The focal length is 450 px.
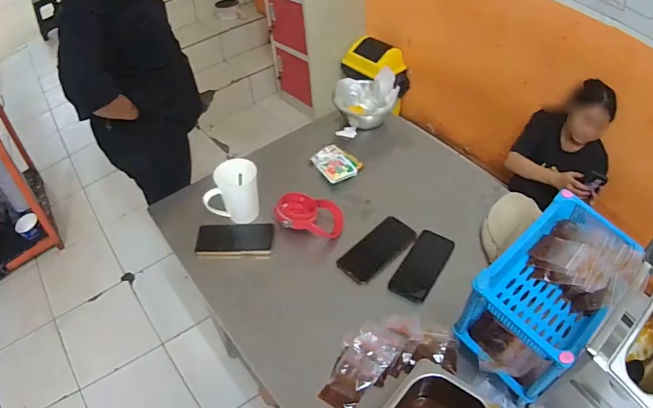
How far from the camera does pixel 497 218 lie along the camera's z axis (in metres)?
0.907

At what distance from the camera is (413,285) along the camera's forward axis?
0.842m

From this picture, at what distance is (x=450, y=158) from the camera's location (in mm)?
1112

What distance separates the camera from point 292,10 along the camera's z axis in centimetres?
216.3

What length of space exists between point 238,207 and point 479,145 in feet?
4.956

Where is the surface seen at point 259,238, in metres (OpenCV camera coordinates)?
(-0.150, 0.077, 0.992)

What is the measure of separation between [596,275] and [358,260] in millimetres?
459

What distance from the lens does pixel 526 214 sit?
3.014 ft

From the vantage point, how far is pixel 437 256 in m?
0.887

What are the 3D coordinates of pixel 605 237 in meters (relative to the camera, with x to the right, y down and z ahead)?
(0.507, 0.060, 0.684)

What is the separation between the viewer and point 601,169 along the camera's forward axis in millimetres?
1566

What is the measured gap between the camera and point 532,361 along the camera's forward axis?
662 mm

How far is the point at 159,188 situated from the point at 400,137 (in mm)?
840

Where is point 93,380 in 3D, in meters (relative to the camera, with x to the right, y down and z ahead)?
(-0.850, 0.676, 1.409)

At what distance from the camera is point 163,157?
4.486 ft
